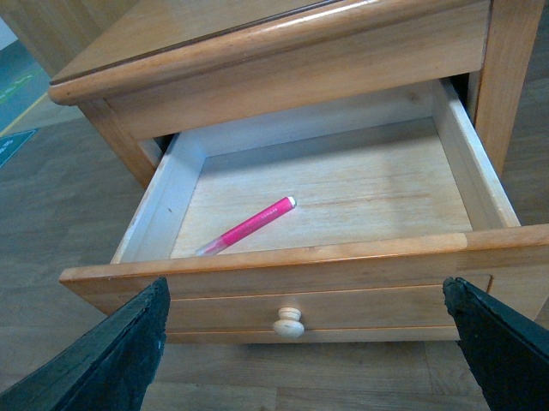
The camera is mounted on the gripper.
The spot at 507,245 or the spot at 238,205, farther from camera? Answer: the spot at 238,205
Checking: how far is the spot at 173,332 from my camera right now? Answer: about 35.0 centimeters
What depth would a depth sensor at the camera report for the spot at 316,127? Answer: about 47.8 centimeters
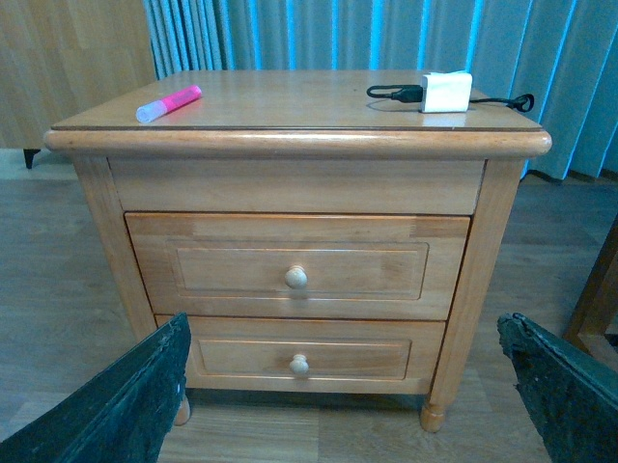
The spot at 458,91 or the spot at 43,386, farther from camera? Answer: the spot at 43,386
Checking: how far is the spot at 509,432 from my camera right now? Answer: about 62.3 centimeters
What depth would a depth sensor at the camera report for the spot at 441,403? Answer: about 58.4 centimeters
